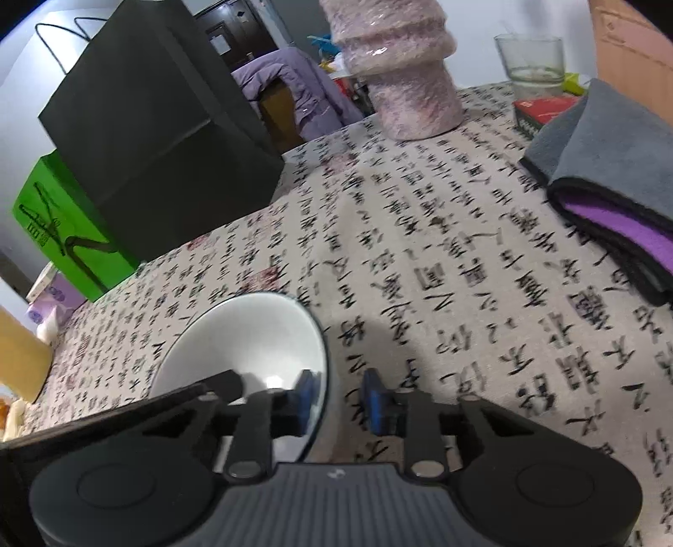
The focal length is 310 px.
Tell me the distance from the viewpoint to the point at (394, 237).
It's 24.1 centimeters away.
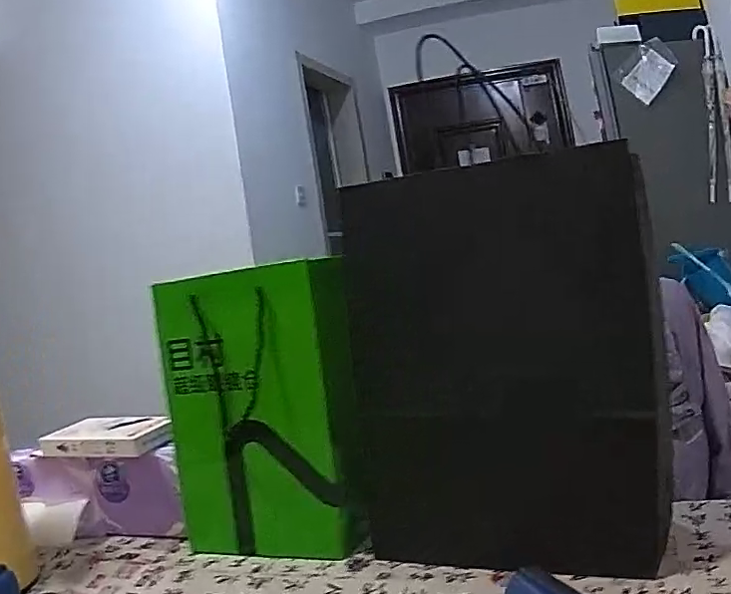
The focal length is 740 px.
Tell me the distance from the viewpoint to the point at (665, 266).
It's 281.6 centimeters away.
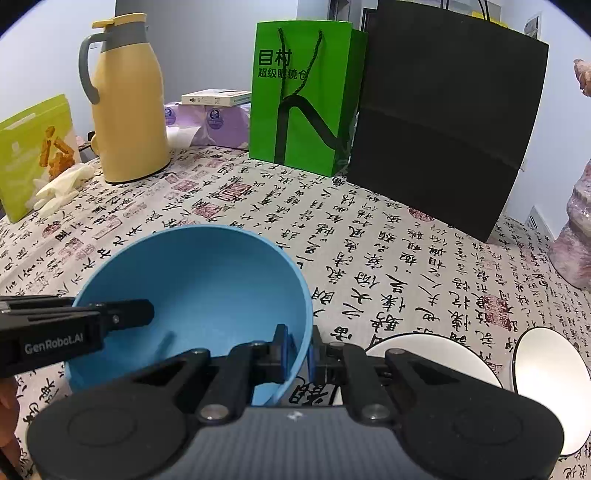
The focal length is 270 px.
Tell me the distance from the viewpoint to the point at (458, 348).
It's 15.1 centimeters away.
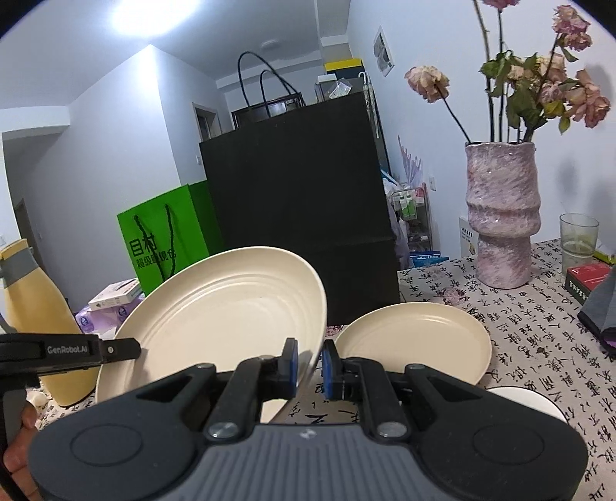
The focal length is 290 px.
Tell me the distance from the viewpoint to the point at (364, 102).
It's 30.9 centimeters away.
